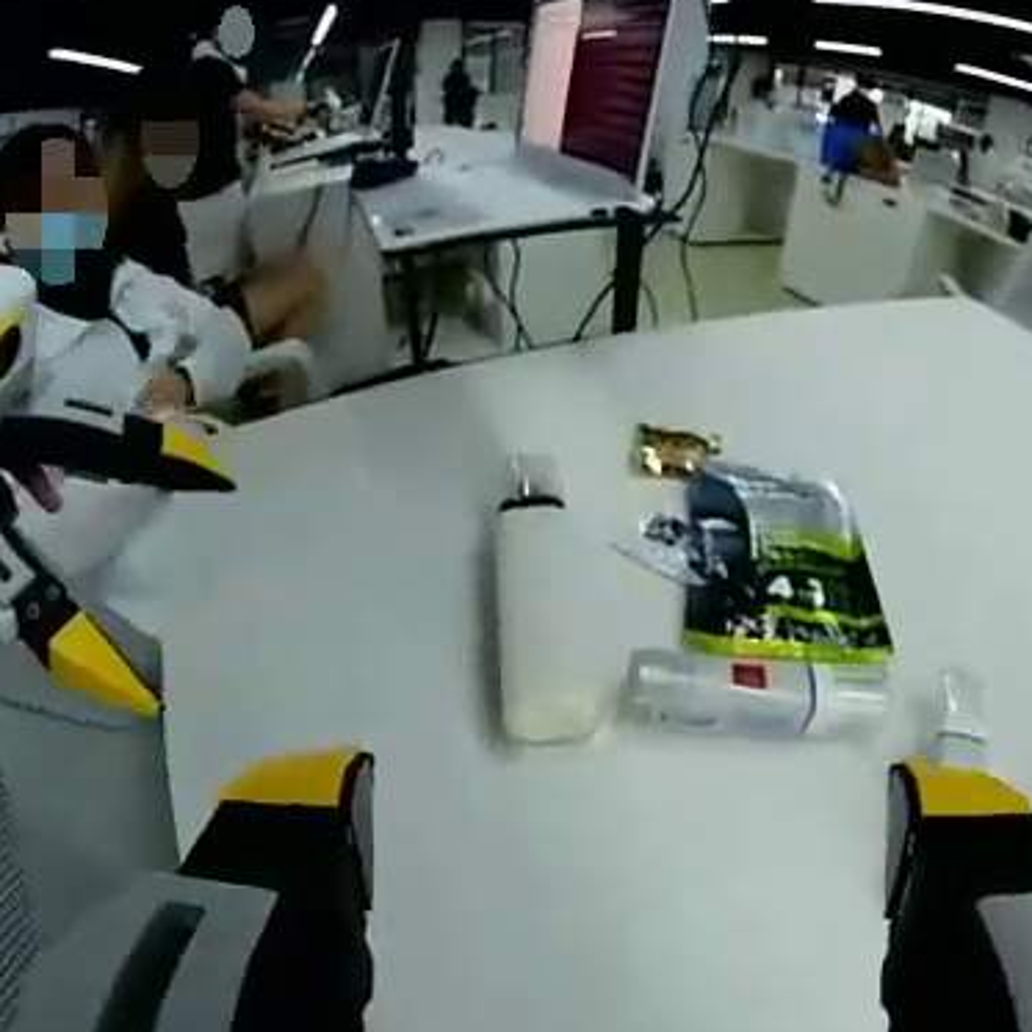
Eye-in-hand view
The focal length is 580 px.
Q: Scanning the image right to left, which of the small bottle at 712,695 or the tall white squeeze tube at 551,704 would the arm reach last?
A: the tall white squeeze tube
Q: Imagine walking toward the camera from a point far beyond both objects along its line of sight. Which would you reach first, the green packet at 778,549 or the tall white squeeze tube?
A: the green packet
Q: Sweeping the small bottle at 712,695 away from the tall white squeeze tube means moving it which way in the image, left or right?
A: right
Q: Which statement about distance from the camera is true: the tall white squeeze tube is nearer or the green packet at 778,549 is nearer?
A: the tall white squeeze tube is nearer
